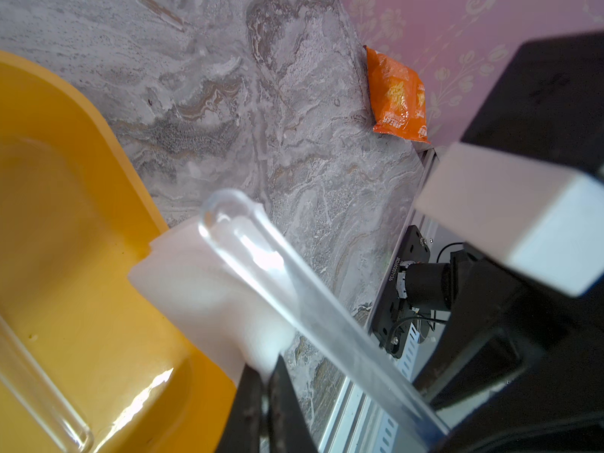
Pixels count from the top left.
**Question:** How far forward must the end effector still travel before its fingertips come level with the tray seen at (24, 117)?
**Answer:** 93 millimeters.

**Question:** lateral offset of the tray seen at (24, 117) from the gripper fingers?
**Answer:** Left by 138 millimeters.

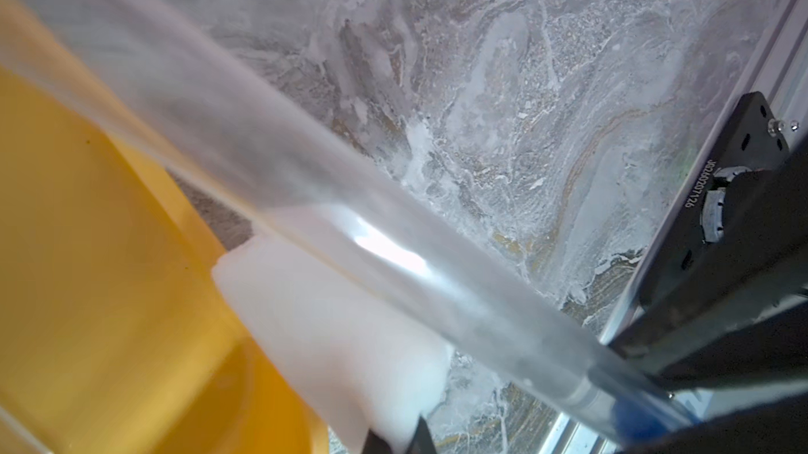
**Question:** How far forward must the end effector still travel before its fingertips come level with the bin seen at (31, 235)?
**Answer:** 54 millimeters.

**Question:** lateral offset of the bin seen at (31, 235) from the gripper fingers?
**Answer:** Left by 127 millimeters.

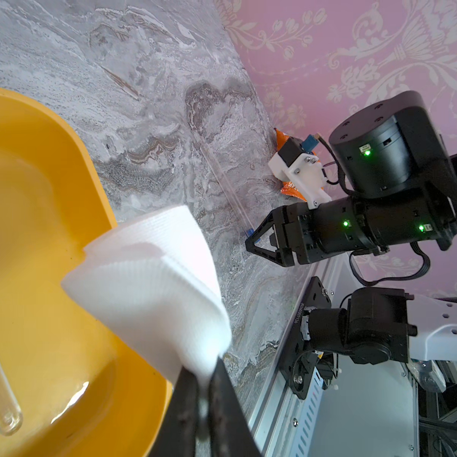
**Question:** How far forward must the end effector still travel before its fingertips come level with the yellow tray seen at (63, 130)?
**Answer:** 129 millimeters.

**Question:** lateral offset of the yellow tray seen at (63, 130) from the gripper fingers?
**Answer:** Left by 100 millimeters.

